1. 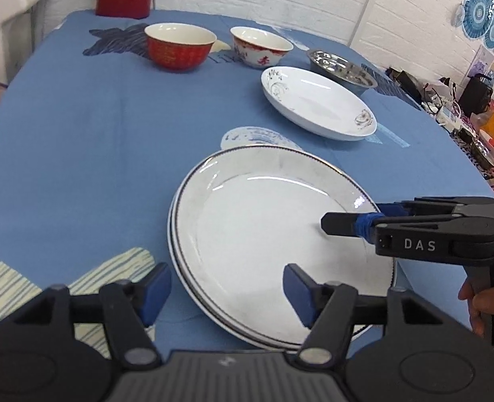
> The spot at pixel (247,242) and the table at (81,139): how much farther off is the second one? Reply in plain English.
The gap is 4.6 centimetres.
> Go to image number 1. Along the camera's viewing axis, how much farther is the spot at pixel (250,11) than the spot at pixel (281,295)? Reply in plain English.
It's 56.2 centimetres deeper.
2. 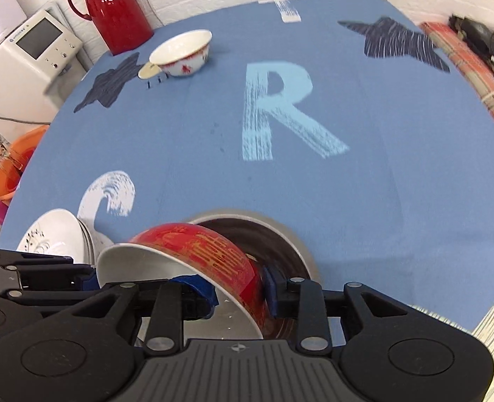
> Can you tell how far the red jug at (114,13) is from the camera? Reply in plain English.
Depth: 49.9 centimetres.
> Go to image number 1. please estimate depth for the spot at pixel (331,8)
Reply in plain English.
It's 80.5 centimetres away.
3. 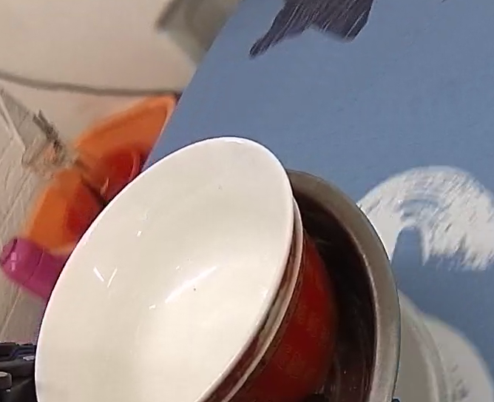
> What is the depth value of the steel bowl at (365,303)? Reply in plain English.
Looks like 12.3 centimetres.
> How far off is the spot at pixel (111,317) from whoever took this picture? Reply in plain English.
About 18.9 centimetres from the camera.
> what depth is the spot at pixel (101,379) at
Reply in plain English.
I'd say 17.2 centimetres.
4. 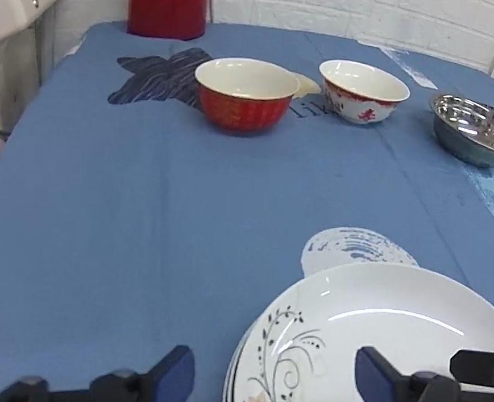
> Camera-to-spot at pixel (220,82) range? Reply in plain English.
Roughly 47.2 centimetres from the viewpoint.
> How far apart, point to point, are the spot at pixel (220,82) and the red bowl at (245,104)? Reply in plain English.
About 8.3 centimetres.
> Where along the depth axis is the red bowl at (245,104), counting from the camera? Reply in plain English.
That's 40.6 centimetres.
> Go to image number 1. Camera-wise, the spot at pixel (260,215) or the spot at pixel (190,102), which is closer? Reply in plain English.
It looks like the spot at pixel (260,215) is nearer.
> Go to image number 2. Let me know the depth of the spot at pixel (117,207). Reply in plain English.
It's about 30.1 centimetres away.
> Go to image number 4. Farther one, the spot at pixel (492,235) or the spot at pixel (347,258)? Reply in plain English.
The spot at pixel (492,235) is deeper.
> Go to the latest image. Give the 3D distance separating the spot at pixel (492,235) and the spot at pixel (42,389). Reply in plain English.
Roughly 42.3 centimetres in a straight line.
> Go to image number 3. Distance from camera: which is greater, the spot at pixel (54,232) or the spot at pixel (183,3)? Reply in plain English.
That's the spot at pixel (54,232).
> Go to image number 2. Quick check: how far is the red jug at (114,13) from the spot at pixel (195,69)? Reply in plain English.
Around 39.7 centimetres.
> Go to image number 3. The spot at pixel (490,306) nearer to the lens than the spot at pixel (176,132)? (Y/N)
Y.
